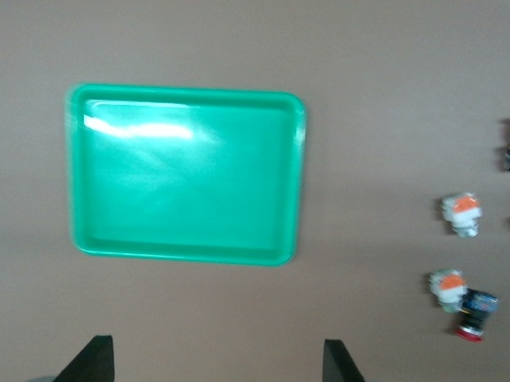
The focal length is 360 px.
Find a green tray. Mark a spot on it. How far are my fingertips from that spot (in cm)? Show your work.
Where the fingertips would meet: at (218, 359), depth ≈ 16.4 cm
Green tray: at (188, 175), depth ≈ 54.3 cm
Ahead = object depth - fingertip depth = 54.3 - 16.4 = 37.9 cm
Right of the fingertips ≈ -7.0 cm
Down from the fingertips ≈ -13.8 cm
Distance = √(ahead² + right² + down²) = √(37.9² + (-7.0)² + (-13.8)²) = 40.9 cm
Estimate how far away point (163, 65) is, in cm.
51.2
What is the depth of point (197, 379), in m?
0.61
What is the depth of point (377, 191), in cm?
54.5
